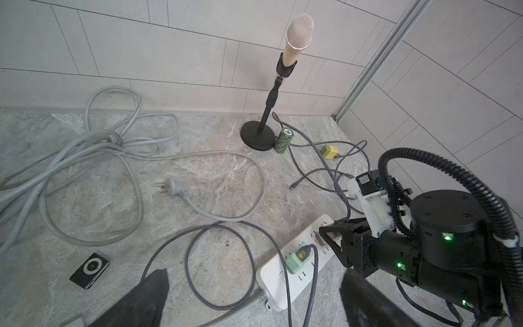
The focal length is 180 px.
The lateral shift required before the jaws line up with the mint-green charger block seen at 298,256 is 3.0 in right.
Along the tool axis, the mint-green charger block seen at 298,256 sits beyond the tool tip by 6.0 in.
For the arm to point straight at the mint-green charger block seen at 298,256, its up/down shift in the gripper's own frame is 6.7 in down.
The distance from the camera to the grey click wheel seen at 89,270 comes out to 10.8 in.
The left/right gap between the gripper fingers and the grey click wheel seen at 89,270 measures 9.8 in left.
